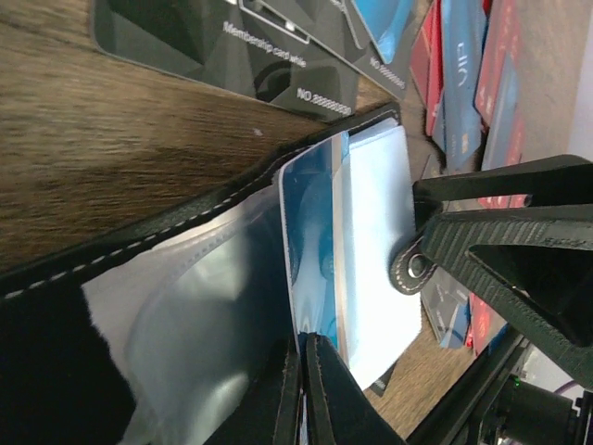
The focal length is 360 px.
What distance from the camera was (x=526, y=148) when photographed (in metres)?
0.345

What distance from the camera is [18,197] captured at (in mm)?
61

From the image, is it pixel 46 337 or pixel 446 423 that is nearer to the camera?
pixel 46 337

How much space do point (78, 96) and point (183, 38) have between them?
0.026m

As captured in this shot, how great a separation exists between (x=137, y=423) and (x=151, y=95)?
0.071 meters

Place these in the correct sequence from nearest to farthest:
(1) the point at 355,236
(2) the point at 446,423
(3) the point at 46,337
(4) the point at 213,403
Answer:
1. (3) the point at 46,337
2. (4) the point at 213,403
3. (1) the point at 355,236
4. (2) the point at 446,423

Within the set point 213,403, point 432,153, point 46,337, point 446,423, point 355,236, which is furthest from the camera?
point 446,423

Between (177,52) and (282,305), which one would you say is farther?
(282,305)

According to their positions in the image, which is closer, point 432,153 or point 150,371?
point 150,371

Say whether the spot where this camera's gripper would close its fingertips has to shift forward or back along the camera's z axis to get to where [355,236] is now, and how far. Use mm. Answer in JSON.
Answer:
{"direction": "forward", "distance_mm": 29}

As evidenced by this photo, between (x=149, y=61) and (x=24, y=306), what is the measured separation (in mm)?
51

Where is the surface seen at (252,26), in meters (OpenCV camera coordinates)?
(-0.012, -0.050, 0.090)

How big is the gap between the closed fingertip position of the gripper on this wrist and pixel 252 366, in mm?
17

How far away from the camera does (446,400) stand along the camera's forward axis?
328 mm

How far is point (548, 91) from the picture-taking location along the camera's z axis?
38.3 centimetres

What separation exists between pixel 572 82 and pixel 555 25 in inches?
6.98

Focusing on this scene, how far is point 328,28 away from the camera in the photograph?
4.30 inches

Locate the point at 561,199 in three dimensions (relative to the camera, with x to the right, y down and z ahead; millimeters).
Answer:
(115, -11, 159)

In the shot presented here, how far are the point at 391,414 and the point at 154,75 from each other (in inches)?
7.89

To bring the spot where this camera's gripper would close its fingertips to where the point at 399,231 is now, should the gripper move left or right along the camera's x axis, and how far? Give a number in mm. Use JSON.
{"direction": "right", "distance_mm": 39}

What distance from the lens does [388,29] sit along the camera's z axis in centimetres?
13.2

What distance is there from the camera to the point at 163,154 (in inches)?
3.10

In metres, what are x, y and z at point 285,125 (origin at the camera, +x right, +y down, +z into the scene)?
(-0.004, -0.029, 0.105)

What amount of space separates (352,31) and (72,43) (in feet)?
0.278

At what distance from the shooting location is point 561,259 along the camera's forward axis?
15.4 cm

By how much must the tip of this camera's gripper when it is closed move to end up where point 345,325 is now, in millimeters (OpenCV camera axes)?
(15, 0, 32)

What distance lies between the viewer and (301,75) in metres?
0.105
